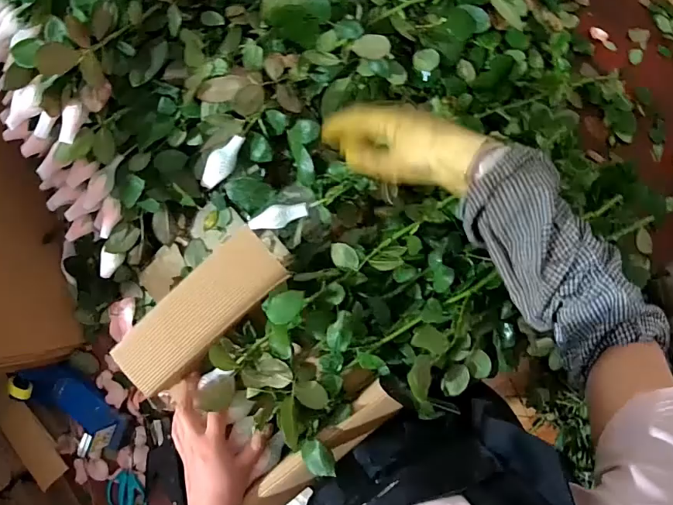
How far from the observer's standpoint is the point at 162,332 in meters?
0.481

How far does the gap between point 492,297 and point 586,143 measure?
1.040 ft

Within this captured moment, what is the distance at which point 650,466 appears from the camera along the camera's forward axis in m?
0.190

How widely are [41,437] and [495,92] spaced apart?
2.844 ft

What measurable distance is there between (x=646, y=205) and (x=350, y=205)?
0.434 m

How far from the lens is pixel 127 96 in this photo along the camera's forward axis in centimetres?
55.6

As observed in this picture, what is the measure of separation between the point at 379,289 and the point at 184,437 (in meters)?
0.278

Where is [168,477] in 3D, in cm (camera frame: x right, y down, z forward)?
(-26.2, 33.8, 63.6)

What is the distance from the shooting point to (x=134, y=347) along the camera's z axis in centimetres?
48.4

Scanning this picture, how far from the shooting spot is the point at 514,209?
374 millimetres

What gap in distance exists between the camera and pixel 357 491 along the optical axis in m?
0.435

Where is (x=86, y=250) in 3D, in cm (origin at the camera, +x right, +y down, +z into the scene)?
(-40.8, -1.0, 70.1)

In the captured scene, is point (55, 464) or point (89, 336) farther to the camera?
point (89, 336)

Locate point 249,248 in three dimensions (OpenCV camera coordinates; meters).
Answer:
(-0.088, -0.004, 0.477)

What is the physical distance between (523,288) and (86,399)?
2.158ft

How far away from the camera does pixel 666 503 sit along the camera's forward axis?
0.160 metres

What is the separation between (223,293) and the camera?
0.479 m

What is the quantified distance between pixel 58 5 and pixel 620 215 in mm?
836

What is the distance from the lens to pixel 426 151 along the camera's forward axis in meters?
0.405
